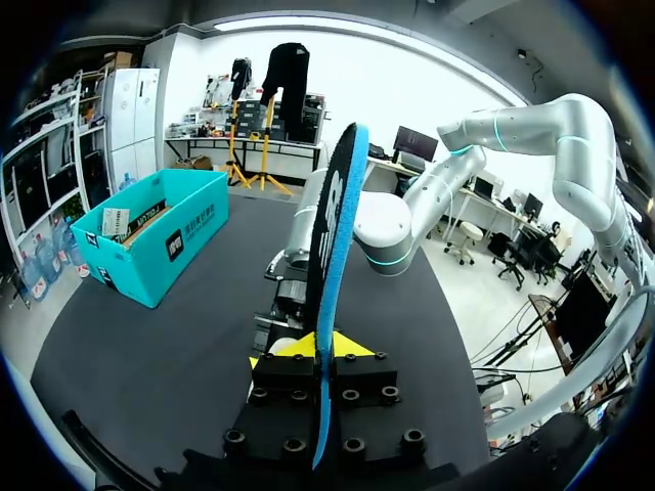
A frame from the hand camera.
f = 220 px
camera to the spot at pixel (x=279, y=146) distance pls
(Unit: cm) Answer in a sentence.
From where the picture was taken, the spot at pixel (x=279, y=146) is about 280.3 centimeters away.

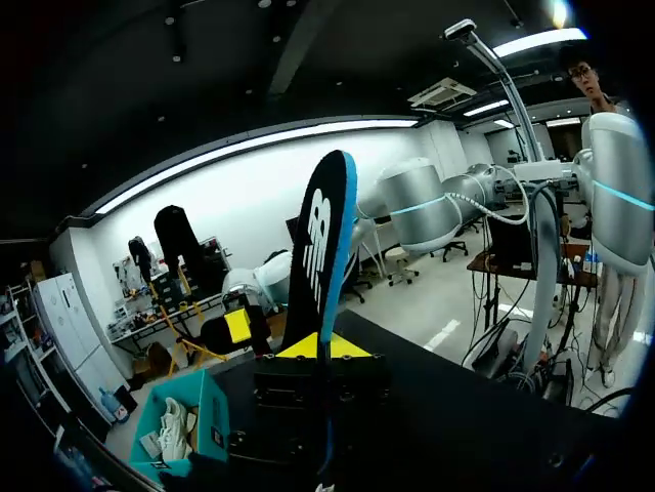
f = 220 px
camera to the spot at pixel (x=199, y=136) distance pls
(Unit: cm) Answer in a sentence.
From where the picture was taken, the spot at pixel (x=199, y=136) is about 231.0 centimeters away.

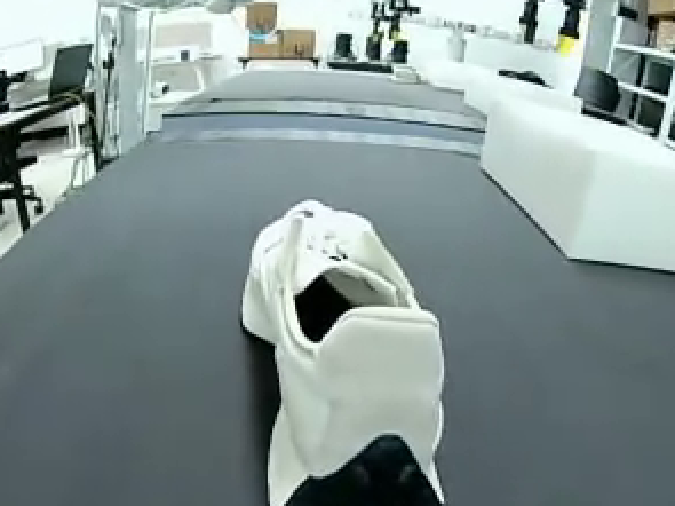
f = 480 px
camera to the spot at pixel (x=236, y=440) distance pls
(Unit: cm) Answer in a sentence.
From where the picture was taken, the spot at pixel (x=236, y=440) is about 26.3 centimeters away.

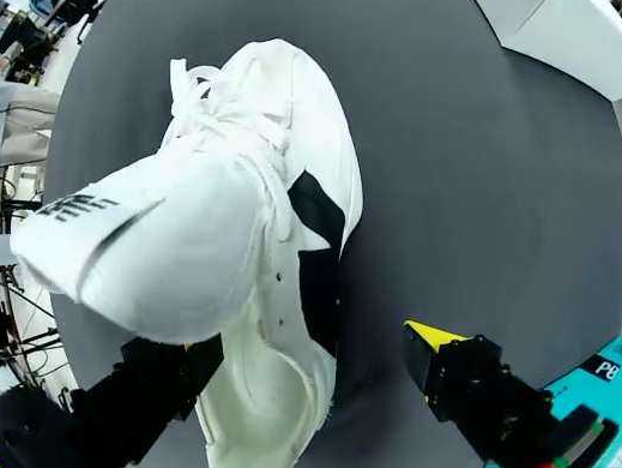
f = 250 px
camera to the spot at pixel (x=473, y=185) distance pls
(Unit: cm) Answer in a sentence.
From where the picture was taken, the spot at pixel (x=473, y=185) is about 17.2 centimeters away.

